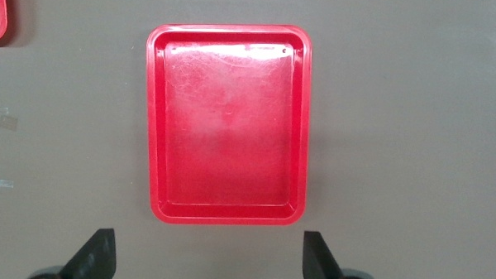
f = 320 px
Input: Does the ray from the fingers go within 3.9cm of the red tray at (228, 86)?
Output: Nope.
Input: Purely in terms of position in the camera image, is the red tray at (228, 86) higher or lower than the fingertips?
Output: Higher.
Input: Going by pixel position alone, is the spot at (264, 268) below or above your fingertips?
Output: Below.
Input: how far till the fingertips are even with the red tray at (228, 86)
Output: 0.393m.
